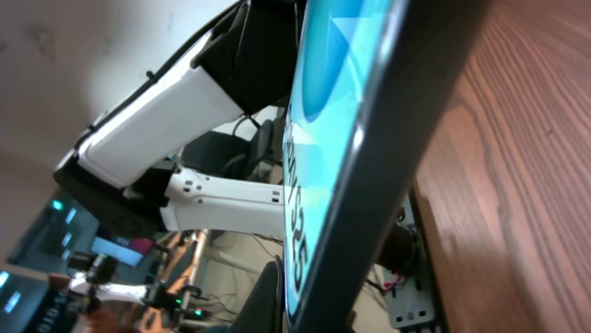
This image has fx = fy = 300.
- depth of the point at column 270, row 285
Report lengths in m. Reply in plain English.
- The point at column 270, row 285 is at a depth of 0.074 metres.
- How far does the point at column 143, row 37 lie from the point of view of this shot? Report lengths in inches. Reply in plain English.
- The point at column 143, row 37 has a depth from the camera of 110.7 inches.
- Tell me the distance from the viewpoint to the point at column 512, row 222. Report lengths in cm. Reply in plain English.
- Along the camera's viewing axis, the point at column 512, row 222 is 34.2 centimetres out.
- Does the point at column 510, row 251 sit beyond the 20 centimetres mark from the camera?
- yes
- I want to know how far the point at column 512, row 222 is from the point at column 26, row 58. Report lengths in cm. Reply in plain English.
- The distance from the point at column 512, row 222 to the point at column 26, row 58 is 375.6 centimetres.
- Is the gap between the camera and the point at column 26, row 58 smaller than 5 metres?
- yes
